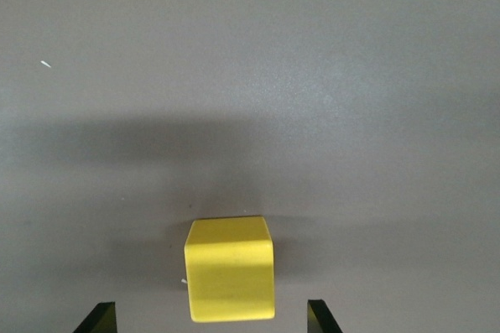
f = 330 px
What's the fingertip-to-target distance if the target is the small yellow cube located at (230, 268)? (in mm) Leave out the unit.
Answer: 26
